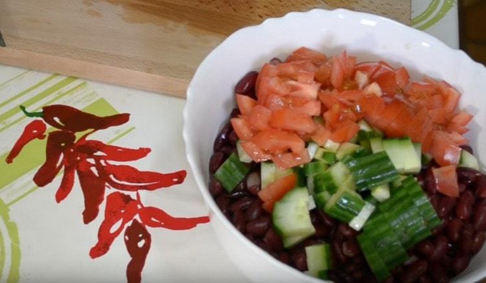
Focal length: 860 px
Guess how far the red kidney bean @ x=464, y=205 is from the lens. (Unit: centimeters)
About 42.4 cm.

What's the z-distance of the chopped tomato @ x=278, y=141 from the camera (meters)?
About 0.429 m.

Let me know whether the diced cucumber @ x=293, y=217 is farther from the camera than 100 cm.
No.

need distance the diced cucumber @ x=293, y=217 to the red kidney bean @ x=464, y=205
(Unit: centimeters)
About 8.7 cm.

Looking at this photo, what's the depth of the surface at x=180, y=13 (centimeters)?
About 56.9 cm.

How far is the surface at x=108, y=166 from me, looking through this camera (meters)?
About 0.499 m.

